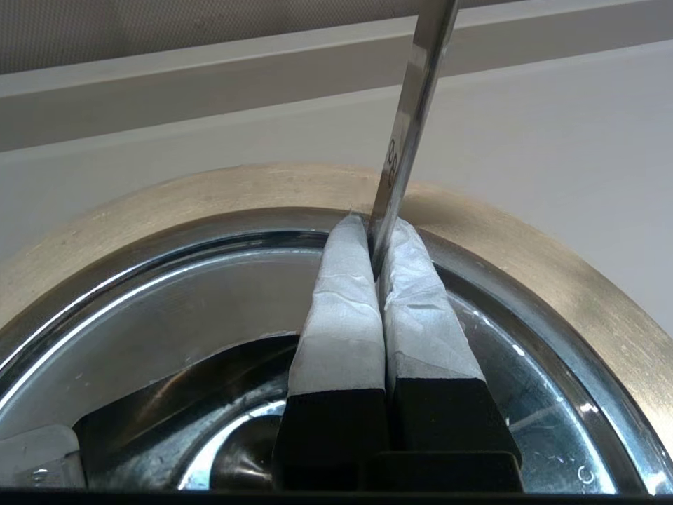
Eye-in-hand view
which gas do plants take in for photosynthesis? carbon dioxide
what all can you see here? A gripper holding a thin metal strip, a shiny round metal piece with a dull gold ring around it, a pale surface and some mesh at the top.
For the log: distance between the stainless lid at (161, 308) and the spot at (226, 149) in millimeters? 90 millimetres.
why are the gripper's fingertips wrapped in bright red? They aren't red, the wrapping on the fingertips is white.
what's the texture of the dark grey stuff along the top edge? fine mesh or woven look
